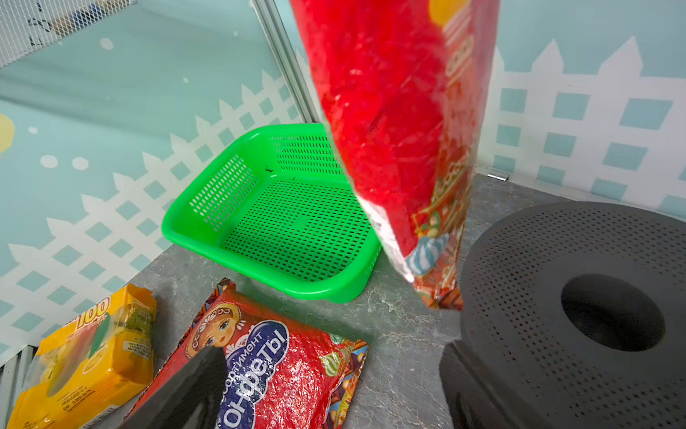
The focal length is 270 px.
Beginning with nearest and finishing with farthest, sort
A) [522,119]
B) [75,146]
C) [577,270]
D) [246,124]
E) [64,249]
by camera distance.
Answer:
1. [577,270]
2. [522,119]
3. [75,146]
4. [64,249]
5. [246,124]

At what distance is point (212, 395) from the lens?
0.085 meters

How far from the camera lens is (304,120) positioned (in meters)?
0.733

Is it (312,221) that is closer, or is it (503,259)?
(503,259)

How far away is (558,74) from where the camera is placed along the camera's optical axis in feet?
1.009

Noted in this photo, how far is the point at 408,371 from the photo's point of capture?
0.907 feet

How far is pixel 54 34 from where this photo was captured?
29.2 centimetres

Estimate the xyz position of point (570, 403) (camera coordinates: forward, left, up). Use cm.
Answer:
(18.1, -14.7, -11.5)

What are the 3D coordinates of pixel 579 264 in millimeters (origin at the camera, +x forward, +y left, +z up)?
(233, -197, -39)

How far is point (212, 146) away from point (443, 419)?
24.05 inches

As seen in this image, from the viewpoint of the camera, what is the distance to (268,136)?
0.528 metres

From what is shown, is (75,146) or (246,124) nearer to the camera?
(75,146)

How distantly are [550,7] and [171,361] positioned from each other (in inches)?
21.52

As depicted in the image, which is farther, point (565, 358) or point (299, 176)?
point (299, 176)

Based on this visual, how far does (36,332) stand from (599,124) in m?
0.934

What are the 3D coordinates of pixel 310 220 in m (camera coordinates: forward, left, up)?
(0.467, 0.058, -0.009)

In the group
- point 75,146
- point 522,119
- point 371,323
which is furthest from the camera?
point 75,146

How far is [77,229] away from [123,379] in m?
0.319

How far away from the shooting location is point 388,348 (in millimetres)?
296

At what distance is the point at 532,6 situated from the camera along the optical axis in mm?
287

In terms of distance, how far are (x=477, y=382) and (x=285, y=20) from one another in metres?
0.678

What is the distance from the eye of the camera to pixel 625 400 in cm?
17.5

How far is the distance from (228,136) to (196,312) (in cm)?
37.5
